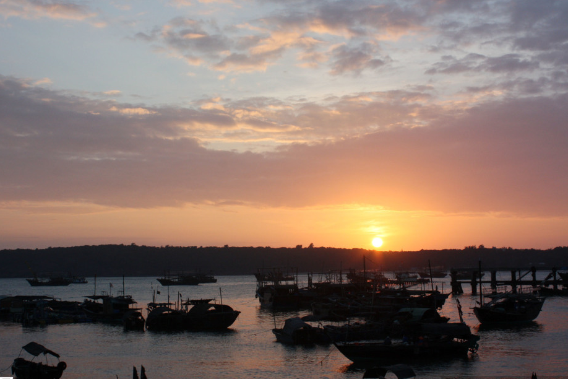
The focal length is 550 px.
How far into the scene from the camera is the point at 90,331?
66705 millimetres

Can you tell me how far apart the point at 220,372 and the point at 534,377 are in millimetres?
24057

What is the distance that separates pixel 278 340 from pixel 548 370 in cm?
2485

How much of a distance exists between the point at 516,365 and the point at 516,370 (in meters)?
1.76

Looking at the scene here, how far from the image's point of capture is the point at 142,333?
64.4 metres

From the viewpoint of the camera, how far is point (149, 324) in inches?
2620

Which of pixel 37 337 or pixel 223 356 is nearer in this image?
pixel 223 356

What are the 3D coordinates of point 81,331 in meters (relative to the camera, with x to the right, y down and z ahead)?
(-25.01, 17.55, 66.86)

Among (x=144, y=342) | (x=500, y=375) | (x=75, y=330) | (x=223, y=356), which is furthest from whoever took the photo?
(x=75, y=330)

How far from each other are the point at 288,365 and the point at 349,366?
15.7 feet

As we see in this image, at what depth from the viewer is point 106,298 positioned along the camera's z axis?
7902 cm

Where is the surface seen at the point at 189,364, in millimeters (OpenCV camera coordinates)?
(-7741, 14249, 44360)

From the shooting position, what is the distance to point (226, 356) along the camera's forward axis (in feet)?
158

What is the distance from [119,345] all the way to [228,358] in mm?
14327

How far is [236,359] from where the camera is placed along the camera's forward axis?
46388mm

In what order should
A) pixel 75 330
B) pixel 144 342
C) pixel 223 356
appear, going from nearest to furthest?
pixel 223 356 < pixel 144 342 < pixel 75 330

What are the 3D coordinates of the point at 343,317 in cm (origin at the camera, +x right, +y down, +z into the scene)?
(711, 1528, 6542)

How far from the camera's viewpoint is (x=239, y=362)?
44.9m

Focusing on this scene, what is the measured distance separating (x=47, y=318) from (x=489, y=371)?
60057 mm

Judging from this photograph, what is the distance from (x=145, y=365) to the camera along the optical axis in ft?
145

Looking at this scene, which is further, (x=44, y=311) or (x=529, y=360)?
(x=44, y=311)

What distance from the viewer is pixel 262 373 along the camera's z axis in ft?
132

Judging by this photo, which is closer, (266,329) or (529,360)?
(529,360)
